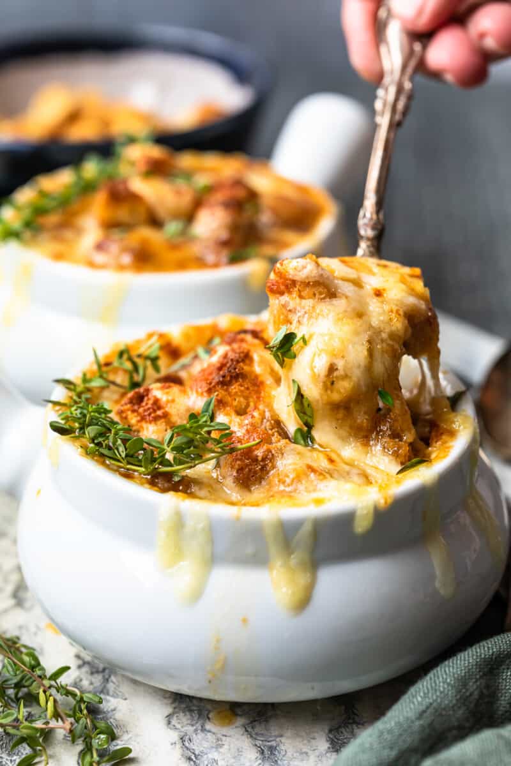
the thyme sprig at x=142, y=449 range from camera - 37cm
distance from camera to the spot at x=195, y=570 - 37cm
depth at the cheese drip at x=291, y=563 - 37cm
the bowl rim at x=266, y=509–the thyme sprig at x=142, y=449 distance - 4cm
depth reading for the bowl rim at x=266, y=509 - 36cm
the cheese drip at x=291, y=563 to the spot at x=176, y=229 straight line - 21cm
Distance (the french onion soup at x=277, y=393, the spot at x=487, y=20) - 19cm
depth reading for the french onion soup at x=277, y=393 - 39cm
